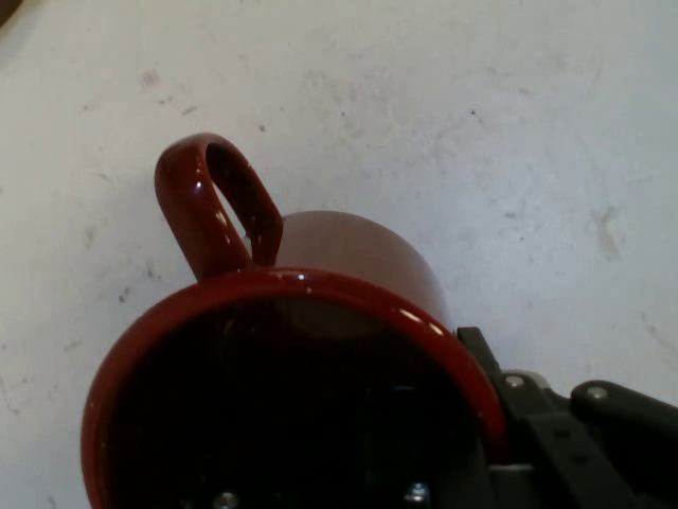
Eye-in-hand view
Which lies at the greater depth: the spot at 270,72 or the spot at 609,347? -> The spot at 270,72
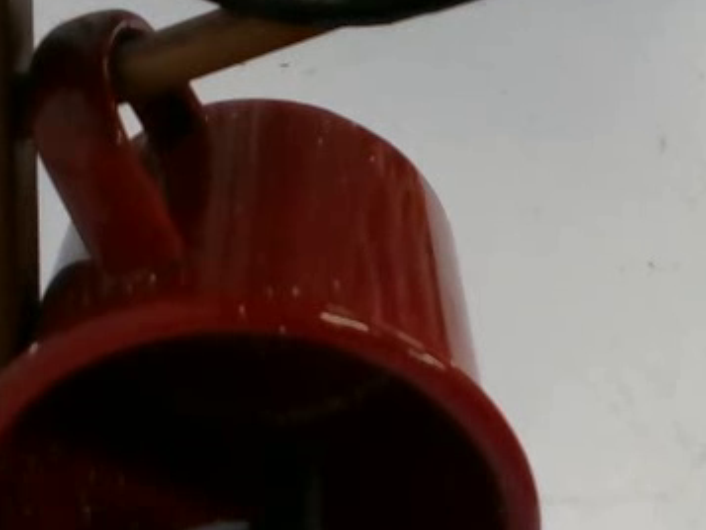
Which lies at the greater depth: the spot at 329,412 or the spot at 46,12? -> The spot at 46,12
